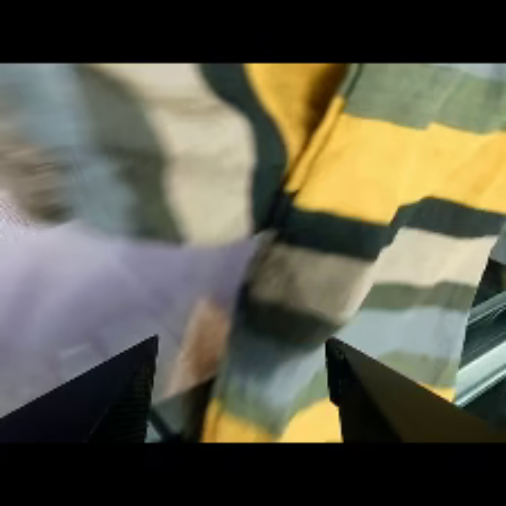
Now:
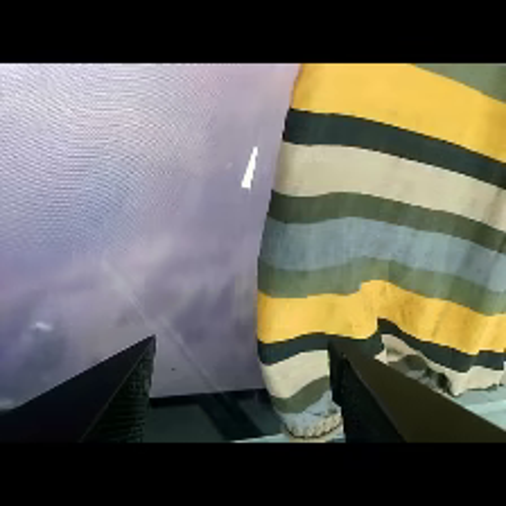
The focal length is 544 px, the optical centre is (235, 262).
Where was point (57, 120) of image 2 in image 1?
out of view
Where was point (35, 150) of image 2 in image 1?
out of view
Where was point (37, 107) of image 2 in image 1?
out of view
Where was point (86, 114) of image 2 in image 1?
out of view
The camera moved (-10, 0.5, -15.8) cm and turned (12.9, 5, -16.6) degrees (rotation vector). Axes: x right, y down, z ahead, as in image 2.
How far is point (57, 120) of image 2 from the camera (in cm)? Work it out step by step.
Same point in image 1: out of view, so can't triangulate
Estimated depth ≈ 21.1 cm
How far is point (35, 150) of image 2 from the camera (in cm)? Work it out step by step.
Same point in image 1: out of view, so can't triangulate
Estimated depth ≈ 21.1 cm
